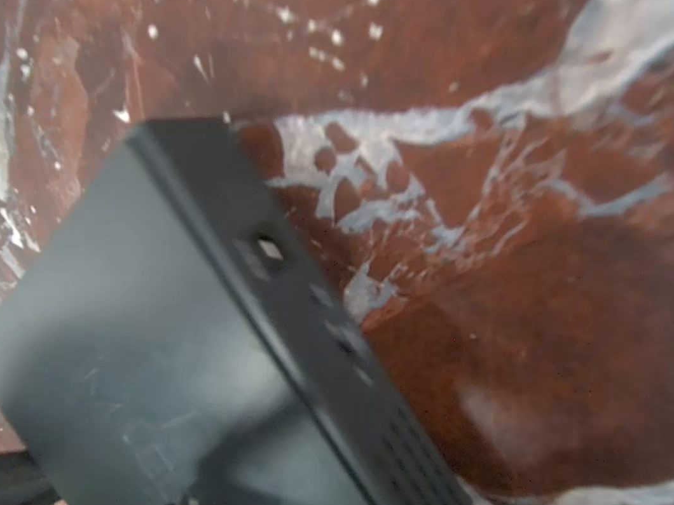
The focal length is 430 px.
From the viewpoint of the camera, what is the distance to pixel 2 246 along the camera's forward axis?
143 millimetres

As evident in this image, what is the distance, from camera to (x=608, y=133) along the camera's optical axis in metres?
0.07

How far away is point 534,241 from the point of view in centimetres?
7.8

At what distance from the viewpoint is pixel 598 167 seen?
0.07 meters

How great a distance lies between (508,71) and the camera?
0.07 metres

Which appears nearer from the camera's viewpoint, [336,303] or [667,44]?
[667,44]

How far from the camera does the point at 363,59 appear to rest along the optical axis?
0.270 feet

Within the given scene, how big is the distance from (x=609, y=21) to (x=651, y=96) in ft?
0.04

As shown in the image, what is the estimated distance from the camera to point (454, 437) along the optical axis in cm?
9.5

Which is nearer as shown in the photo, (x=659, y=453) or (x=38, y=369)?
(x=659, y=453)

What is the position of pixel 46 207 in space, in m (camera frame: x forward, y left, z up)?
(0.129, 0.087, 0.012)

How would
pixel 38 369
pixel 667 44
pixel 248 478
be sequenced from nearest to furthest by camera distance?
pixel 667 44
pixel 248 478
pixel 38 369

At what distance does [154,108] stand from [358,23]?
0.05 metres

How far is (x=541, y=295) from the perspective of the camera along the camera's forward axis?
80mm

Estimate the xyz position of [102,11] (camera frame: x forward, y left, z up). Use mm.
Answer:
(102, 54, 52)

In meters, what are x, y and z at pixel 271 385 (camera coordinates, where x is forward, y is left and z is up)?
(0.077, 0.012, -0.023)

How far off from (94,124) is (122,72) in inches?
0.65

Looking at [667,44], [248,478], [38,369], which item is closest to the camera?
[667,44]

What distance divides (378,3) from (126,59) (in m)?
0.06

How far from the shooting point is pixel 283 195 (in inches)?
3.79

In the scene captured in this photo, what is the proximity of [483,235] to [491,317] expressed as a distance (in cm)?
1.6

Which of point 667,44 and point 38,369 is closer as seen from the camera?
point 667,44

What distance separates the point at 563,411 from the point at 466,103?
59 millimetres
